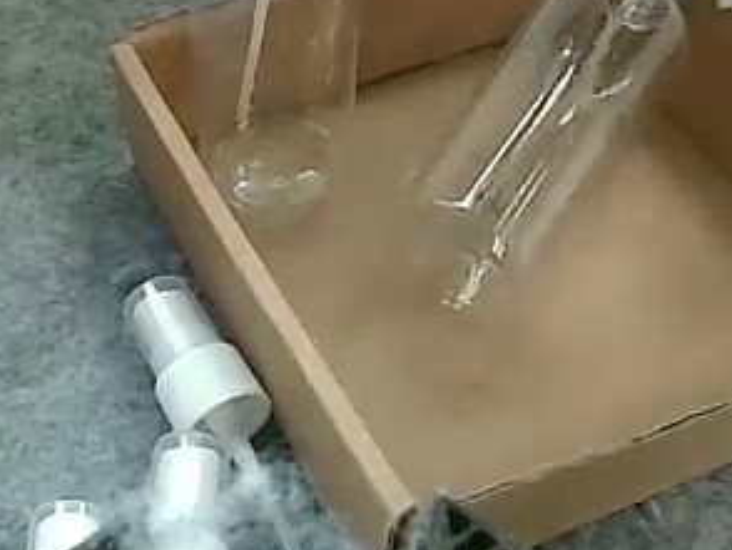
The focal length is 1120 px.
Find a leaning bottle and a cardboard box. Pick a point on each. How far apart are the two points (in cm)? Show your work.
Leaning bottle: pixel (551, 123), depth ≈ 29.9 cm
Cardboard box: pixel (713, 429), depth ≈ 22.6 cm
Difference in the image plane ≈ 7.9 cm
Depth difference = 29.9 − 22.6 = 7.3 cm
Total distance = √(difference in the image plane² + depth difference²) = √(7.9² + 7.3²) = 10.8 cm
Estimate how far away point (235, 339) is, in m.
0.268
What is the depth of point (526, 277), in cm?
28.7
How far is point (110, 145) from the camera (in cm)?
32.0
